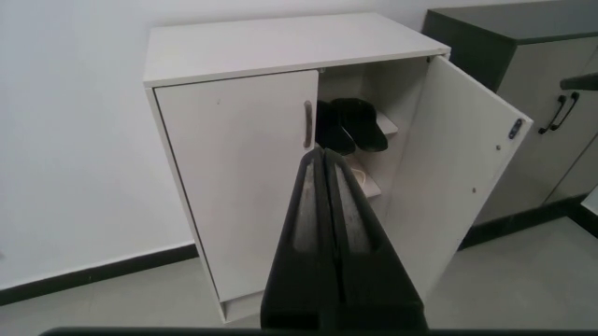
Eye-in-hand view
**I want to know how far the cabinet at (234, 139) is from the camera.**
The camera is 47.5 cm from the cabinet at (234, 139).

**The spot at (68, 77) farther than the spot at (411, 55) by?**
Close to 10.3 cm.

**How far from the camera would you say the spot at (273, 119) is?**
The spot at (273, 119) sits about 47.6 cm away.

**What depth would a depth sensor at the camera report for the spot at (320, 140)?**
61.9 cm, roughly.

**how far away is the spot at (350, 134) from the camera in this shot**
65.2 cm from the camera.

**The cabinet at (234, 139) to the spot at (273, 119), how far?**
Close to 6.8 cm.

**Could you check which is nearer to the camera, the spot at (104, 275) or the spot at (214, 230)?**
The spot at (214, 230) is closer to the camera.

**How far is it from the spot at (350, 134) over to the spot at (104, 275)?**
About 83.8 cm.

